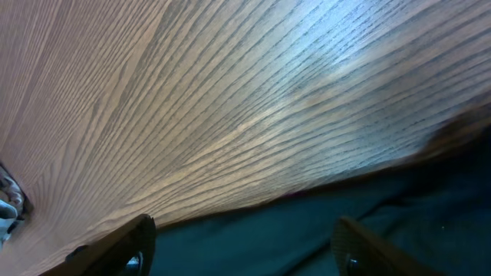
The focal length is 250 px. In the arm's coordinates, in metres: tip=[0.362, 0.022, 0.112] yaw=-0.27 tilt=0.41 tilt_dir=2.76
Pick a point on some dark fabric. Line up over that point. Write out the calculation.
Dark fabric: at (422, 204)
Spot straight below the gripper: (304, 129)
Gap right in the picture ≈ 0.089 m
Gap up in the picture ≈ -0.042 m
Picture right, in the arm's axes = (cos(yaw), sin(yaw)) = (cos(-0.27), sin(-0.27)) = (0.964, -0.267)
Picture up, in the arm's axes = (-sin(yaw), cos(yaw)) = (0.267, 0.964)
Move = gap right * picture right + gap up * picture up = 0.089 * (0.964, -0.267) + (-0.042) * (0.267, 0.964) = (0.075, -0.064) m
New position = tip + move = (0.362, 0.022) + (0.075, -0.064) = (0.437, -0.042) m
Length of the move = sqrt(0.075^2 + (-0.064)^2) = 0.099 m
Lined up already (within 0.02 m)? 0.099 >= 0.02, so no
